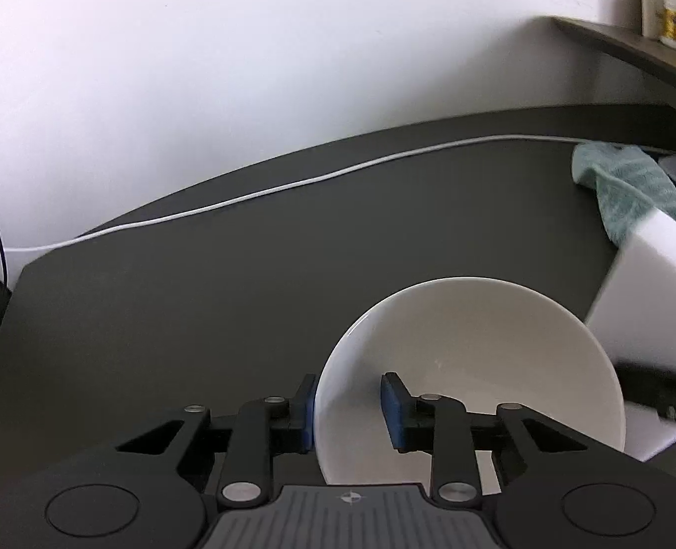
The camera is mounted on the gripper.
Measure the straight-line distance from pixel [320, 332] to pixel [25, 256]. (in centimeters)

48.0 cm

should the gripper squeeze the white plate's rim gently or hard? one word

Gently

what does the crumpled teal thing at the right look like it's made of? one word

Fabric

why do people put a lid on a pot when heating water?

It keeps the heat in so the water boils faster.

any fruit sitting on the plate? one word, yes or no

No

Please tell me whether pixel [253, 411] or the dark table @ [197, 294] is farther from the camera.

the dark table @ [197, 294]

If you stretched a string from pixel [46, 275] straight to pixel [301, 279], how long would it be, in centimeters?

33.2 cm

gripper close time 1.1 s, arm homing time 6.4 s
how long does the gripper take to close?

1.1 s

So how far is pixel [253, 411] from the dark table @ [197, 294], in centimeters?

23.0 cm

